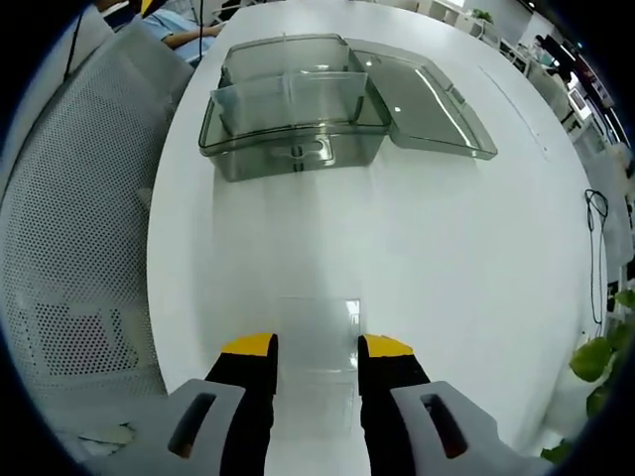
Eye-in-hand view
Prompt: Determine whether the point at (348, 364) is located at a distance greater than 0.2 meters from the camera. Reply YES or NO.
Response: NO

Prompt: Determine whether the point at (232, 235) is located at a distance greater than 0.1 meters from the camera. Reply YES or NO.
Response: YES

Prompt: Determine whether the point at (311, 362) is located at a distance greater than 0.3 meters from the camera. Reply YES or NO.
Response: NO

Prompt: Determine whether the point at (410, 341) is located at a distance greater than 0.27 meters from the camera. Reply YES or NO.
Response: NO

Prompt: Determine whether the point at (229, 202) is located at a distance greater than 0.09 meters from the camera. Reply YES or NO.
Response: YES

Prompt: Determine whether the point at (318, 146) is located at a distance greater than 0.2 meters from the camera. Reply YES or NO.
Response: NO

